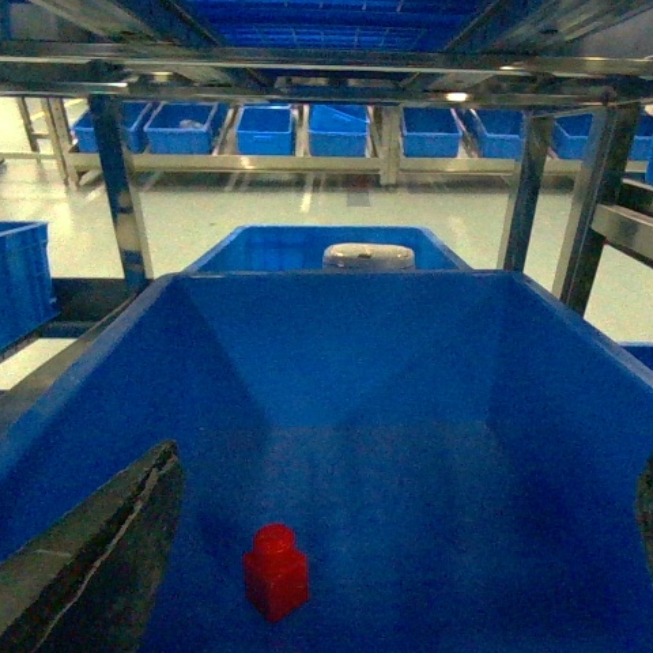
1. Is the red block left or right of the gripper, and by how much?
Left 0.06 meters.
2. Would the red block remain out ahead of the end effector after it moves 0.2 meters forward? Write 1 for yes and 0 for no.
0
